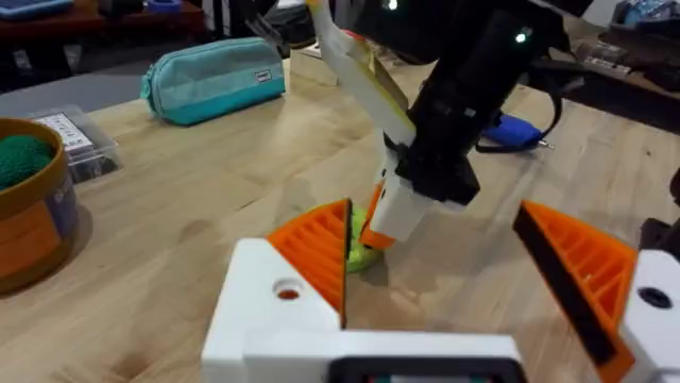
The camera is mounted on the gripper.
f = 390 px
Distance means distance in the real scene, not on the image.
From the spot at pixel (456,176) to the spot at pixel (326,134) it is 13.6 inches.
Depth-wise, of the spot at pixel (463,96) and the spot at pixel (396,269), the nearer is the spot at pixel (463,96).
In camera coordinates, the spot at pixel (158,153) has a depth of 20.0 inches.
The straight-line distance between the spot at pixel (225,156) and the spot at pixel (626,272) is 18.7 inches.
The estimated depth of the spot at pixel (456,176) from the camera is 11.1 inches.
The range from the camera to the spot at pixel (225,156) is 20.4 inches.
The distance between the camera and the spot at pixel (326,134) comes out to 23.7 inches.
